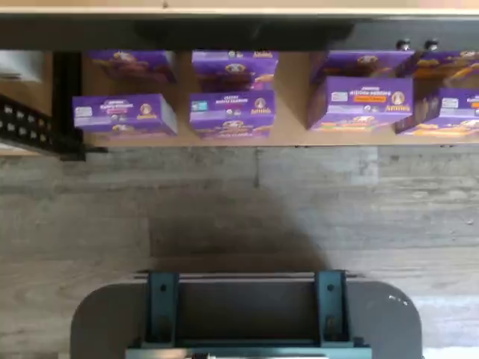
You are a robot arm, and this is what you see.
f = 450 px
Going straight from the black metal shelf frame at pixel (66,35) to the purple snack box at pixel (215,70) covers 48.0 centimeters.
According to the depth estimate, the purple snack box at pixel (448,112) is 73.4 centimeters from the camera.
